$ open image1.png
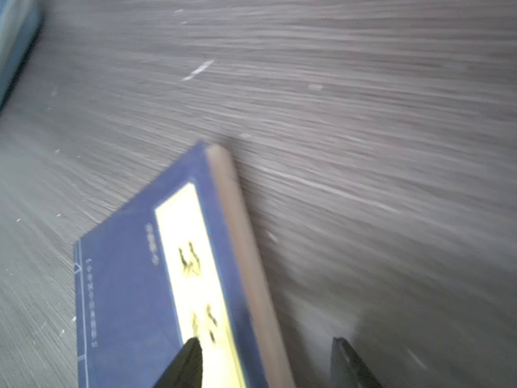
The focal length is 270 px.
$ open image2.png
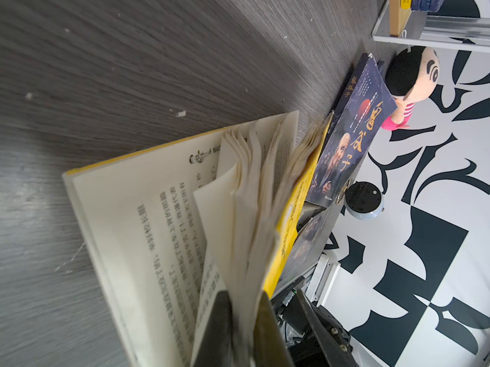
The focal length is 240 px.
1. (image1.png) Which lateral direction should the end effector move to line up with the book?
Left.
